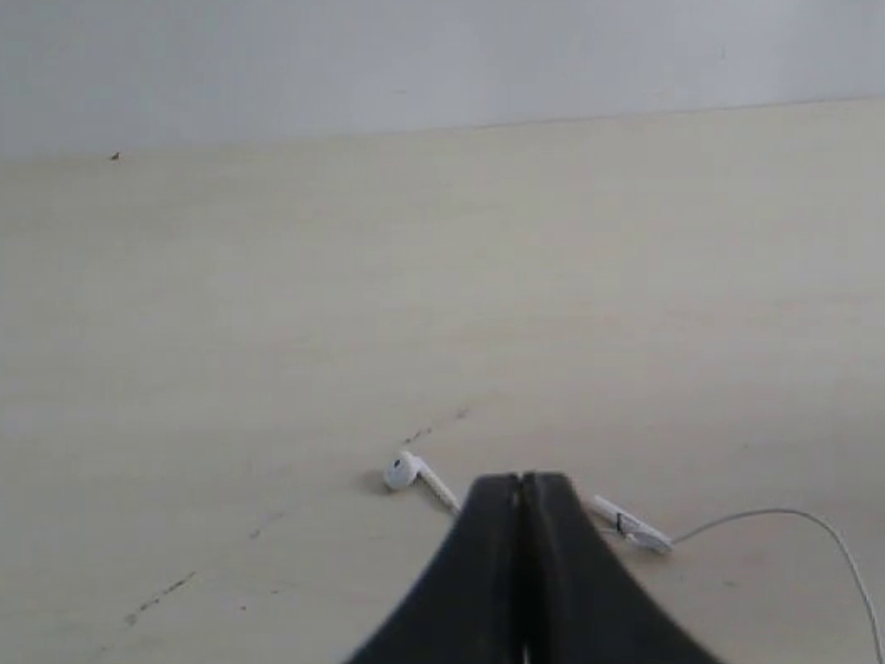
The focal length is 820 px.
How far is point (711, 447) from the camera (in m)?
0.37
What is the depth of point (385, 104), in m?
0.66
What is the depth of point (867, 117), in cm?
65.4
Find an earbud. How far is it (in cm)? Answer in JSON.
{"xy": [407, 469], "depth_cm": 36.1}
